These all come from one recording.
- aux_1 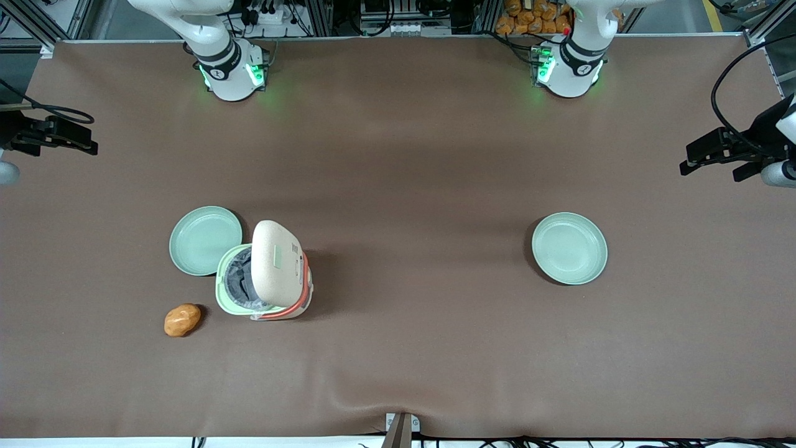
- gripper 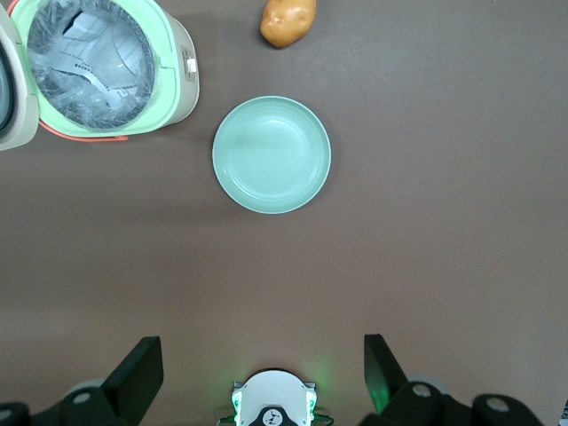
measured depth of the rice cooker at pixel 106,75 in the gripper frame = 15.3 inches
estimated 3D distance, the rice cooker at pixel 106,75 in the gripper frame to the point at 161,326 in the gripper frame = 19.6 inches
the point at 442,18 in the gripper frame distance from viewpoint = 20.8 inches
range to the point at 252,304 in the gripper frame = 26.8 inches
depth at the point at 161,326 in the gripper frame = 27.4 inches
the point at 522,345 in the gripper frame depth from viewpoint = 28.4 inches
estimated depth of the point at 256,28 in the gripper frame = 20.9 inches
